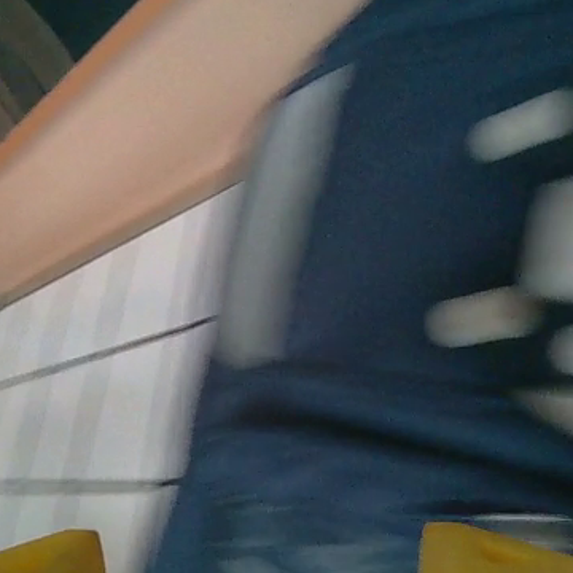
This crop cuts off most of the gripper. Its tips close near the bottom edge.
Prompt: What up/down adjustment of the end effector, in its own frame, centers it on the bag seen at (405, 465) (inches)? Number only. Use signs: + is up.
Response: -1.8

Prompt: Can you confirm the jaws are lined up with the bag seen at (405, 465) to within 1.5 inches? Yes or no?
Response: No

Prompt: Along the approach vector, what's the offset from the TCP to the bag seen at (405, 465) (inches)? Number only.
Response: 3.1

